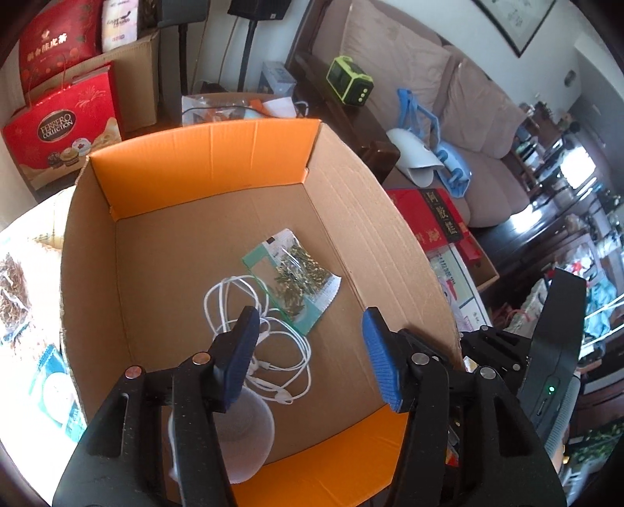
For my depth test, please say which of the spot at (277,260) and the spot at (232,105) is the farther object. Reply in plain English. The spot at (232,105).
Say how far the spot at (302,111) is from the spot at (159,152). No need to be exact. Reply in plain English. Best guess: 0.60 m.
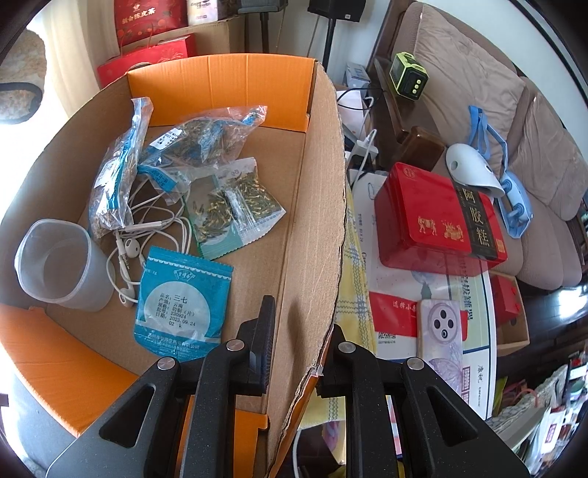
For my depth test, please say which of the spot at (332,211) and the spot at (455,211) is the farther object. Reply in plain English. The spot at (455,211).
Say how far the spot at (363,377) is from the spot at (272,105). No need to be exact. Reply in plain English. Best guess: 0.26 m.
